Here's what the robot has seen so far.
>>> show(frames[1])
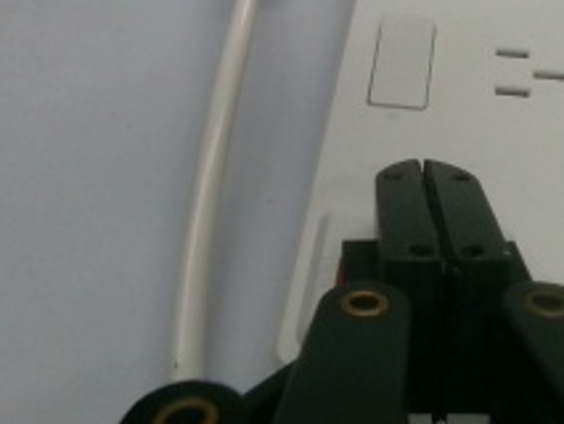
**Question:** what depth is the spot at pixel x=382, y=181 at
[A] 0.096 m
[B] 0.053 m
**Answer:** [A]

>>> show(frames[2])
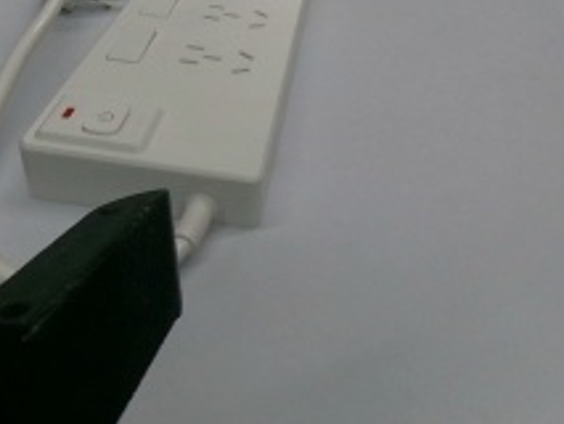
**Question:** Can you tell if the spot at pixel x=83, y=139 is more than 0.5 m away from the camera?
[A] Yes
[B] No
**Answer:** [B]

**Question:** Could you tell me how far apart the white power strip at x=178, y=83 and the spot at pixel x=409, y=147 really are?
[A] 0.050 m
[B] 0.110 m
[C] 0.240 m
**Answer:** [B]

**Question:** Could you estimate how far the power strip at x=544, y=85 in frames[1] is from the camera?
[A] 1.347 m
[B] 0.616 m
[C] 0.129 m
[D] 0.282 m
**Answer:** [C]

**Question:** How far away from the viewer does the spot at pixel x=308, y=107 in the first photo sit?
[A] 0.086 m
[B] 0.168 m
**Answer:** [B]

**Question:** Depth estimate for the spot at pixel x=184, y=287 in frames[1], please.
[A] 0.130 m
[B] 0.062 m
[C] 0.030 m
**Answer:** [A]

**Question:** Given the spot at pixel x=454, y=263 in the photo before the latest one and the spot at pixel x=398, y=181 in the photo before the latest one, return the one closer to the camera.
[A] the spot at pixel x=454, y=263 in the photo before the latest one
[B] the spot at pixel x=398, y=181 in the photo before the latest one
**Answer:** [A]

